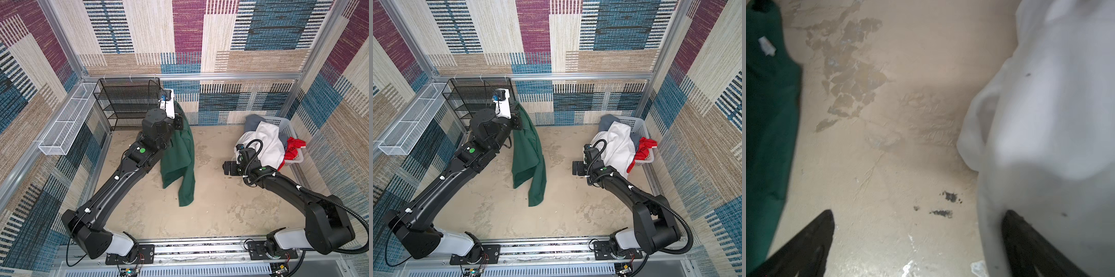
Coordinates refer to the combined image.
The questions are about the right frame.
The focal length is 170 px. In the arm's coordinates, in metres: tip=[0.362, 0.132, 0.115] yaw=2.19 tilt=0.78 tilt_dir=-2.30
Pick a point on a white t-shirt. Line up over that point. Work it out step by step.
White t-shirt: at (1075, 94)
Going straight down, the gripper lands at: (935, 203)
Gap right in the image ≈ 0.090 m
Gap up in the image ≈ 0.064 m
Image right, in the arm's axes = (cos(yaw), sin(yaw)) = (cos(2.19), sin(2.19)) = (-0.580, 0.814)
Image up, in the arm's axes = (-sin(yaw), cos(yaw)) = (-0.814, -0.580)
Move = gap right * image right + gap up * image up = 0.090 * (-0.580, 0.814) + 0.064 * (-0.814, -0.580) = (-0.104, 0.036) m
Goal = tip + move = (0.362, 0.132) + (-0.104, 0.036) = (0.258, 0.168) m
Length of the move = sqrt((-0.104)^2 + 0.036^2) = 0.110 m
Lined up already (within 0.02 m)? 0.110 >= 0.02, so no
